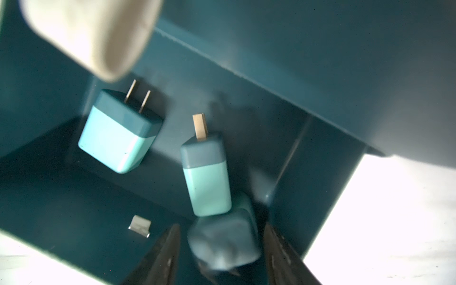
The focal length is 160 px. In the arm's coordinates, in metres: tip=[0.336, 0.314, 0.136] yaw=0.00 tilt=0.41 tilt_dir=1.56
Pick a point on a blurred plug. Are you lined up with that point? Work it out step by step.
Blurred plug: at (223, 244)
Going straight down, the gripper lands at: (223, 221)
Error right in the image ≈ 0.000 m
Error up in the image ≈ -0.014 m
Image right, in the arm's axes = (cos(yaw), sin(yaw)) = (cos(0.00), sin(0.00)) = (1.000, 0.000)
Image up, in the arm's axes = (-sin(yaw), cos(yaw)) = (0.000, 1.000)
Move = error right * image right + error up * image up = 0.000 * (1.000, 0.000) + (-0.014) * (0.000, 1.000) = (0.000, -0.014) m
New position = tip + move = (0.336, 0.314) + (0.000, -0.014) = (0.336, 0.300) m
Distance to move = sqrt(0.000^2 + (-0.014)^2) = 0.014 m
Lined up (within 0.02 m)? 0.014 < 0.02, so yes
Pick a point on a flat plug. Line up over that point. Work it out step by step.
Flat plug: at (116, 133)
Going straight down, the gripper lands at: (223, 221)
Error right in the image ≈ -0.087 m
Error up in the image ≈ 0.055 m
Image right, in the arm's axes = (cos(yaw), sin(yaw)) = (cos(0.00), sin(0.00)) = (1.000, 0.000)
Image up, in the arm's axes = (-sin(yaw), cos(yaw)) = (0.000, 1.000)
Move = error right * image right + error up * image up = -0.087 * (1.000, 0.000) + 0.055 * (0.000, 1.000) = (-0.087, 0.055) m
New position = tip + move = (0.336, 0.314) + (-0.087, 0.055) = (0.249, 0.369) m
Distance to move = sqrt((-0.087)^2 + 0.055^2) = 0.103 m
Lined up already (within 0.02 m)? 0.103 >= 0.02, so no
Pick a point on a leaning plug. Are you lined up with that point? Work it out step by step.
Leaning plug: at (206, 178)
Going straight down, the gripper lands at: (223, 221)
Error right in the image ≈ -0.012 m
Error up in the image ≈ 0.027 m
Image right, in the arm's axes = (cos(yaw), sin(yaw)) = (cos(0.00), sin(0.00)) = (1.000, 0.000)
Image up, in the arm's axes = (-sin(yaw), cos(yaw)) = (0.000, 1.000)
Move = error right * image right + error up * image up = -0.012 * (1.000, 0.000) + 0.027 * (0.000, 1.000) = (-0.012, 0.027) m
New position = tip + move = (0.336, 0.314) + (-0.012, 0.027) = (0.324, 0.341) m
Distance to move = sqrt((-0.012)^2 + 0.027^2) = 0.030 m
Lined up (within 0.02 m)? 0.030 >= 0.02, so no
